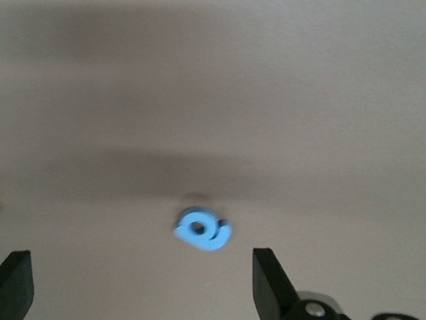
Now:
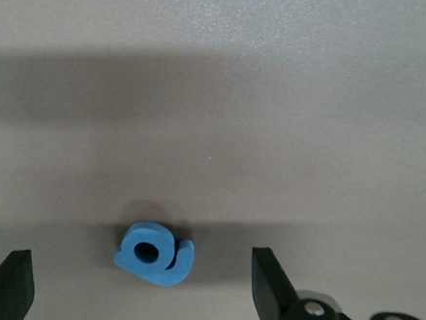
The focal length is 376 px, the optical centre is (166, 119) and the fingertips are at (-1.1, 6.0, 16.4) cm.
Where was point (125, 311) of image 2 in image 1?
[178, 265]
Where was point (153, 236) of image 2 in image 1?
[202, 218]
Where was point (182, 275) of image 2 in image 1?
[222, 243]
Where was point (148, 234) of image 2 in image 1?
[199, 216]
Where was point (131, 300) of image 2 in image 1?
[184, 256]
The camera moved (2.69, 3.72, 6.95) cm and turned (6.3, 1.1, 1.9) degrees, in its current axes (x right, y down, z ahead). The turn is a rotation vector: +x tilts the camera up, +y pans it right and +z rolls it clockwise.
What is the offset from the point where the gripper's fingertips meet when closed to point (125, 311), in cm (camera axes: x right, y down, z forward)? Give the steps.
Same point in image 1: (178, 265)
Lens distortion: small
Without the rotation = (178, 265) rotated by (-6.3, -1.1, -1.9) degrees = (177, 314)
Parallax in x = 177 − 125 = 52 px
Pixels from centre = 177 − 166 = 11 px
Depth = (focal length × move right − pixels from centre × move ahead) ÷ parallax = (376 × 2.69 − 11 × 6.95) ÷ 52 = (1011.44 − 76.45) ÷ 52 = 934.99 ÷ 52 = 18.0 cm
Right of the camera = (x − centre x) × depth ÷ focal length = (125 − 166) × 18.0 ÷ 376 = -2.0 cm
Down from the camera = (y − centre y) × depth ÷ focal length = (311 − 119) × 18.0 ÷ 376 = 9.2 cm
Offset = (right, down, depth) − fingertips = (-2.0, 9.2, 18.0) − (-1.1, 6.0, 16.4) = (-0.9, 3.2, 1.6) cm
Between the fingers? no
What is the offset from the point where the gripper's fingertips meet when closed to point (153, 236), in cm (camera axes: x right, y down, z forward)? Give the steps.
Same point in image 1: (202, 218)
Lens distortion: small
Without the rotation = (202, 218) rotated by (-6.3, -1.1, -1.9) degrees = (200, 262)
Parallax in x = 200 − 153 = 47 px
Pixels from centre = 200 − 166 = 34 px
Depth = (focal length × move right − pixels from centre × move ahead) ÷ parallax = (376 × 2.69 − 34 × 6.95) ÷ 47 = (1011.44 − 236.3) ÷ 47 = 775.14 ÷ 47 = 16.5 cm
Right of the camera = (x − centre x) × depth ÷ focal length = (153 − 166) × 16.5 ÷ 376 = -0.6 cm
Down from the camera = (y − centre y) × depth ÷ focal length = (236 − 119) × 16.5 ÷ 376 = 5.1 cm
Offset = (right, down, depth) − fingertips = (-0.6, 5.1, 16.5) − (-1.1, 6.0, 16.4) = (0.5, -0.9, 0.1) cm
Between the fingers? yes
